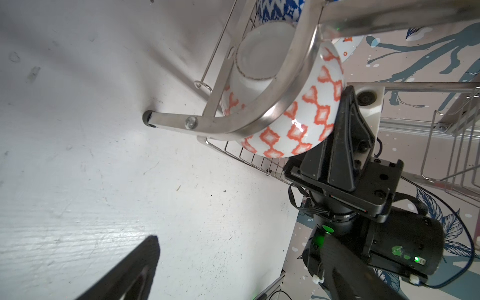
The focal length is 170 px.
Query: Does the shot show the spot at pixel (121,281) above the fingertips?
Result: No
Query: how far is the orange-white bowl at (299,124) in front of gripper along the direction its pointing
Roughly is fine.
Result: 53 mm
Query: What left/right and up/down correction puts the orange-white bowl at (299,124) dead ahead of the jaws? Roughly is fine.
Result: Right 44 mm, up 46 mm
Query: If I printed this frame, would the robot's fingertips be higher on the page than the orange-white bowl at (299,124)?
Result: No
